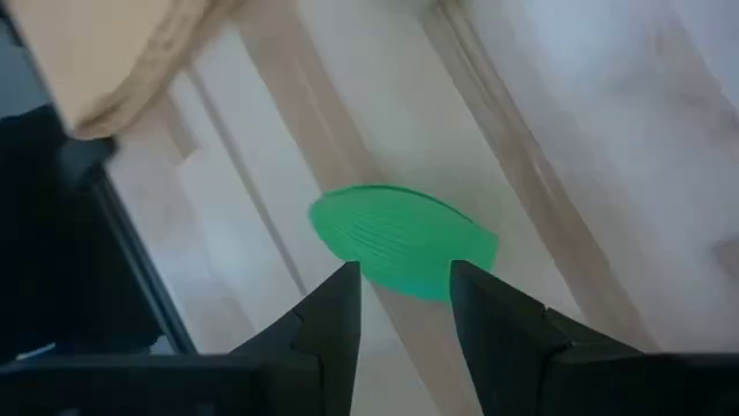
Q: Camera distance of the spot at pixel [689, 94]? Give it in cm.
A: Approx. 15.2 cm
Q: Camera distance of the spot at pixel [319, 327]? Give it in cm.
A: Approx. 6.7 cm
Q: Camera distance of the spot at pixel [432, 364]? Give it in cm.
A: Approx. 20.3 cm
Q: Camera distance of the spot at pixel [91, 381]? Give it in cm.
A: Approx. 3.6 cm
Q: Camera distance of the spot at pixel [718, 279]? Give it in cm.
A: Approx. 15.6 cm
